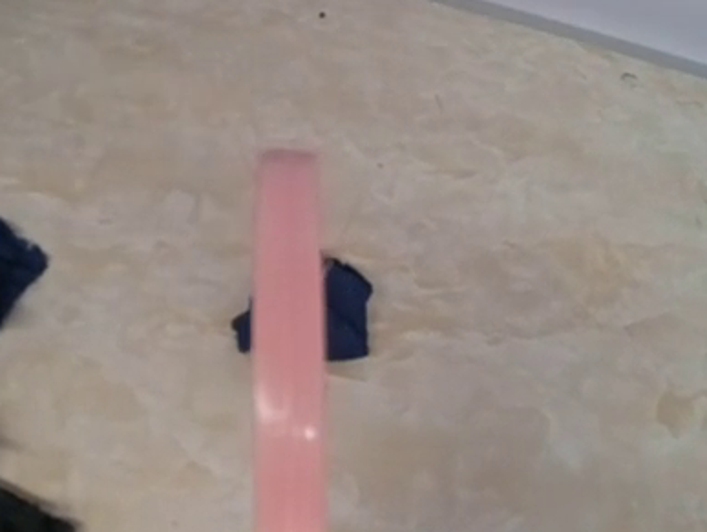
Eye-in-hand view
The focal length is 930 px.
In this photo, of the spot at pixel (464, 278) and the spot at pixel (468, 134), the more distant one is the spot at pixel (468, 134).
The depth of the spot at pixel (296, 59) is 47 cm.
Going straight from the spot at pixel (152, 156) to the spot at pixel (464, 278) covers 15 cm.
Looking at the spot at pixel (455, 85) and the spot at pixel (152, 156), what sits nearer the lens is the spot at pixel (152, 156).
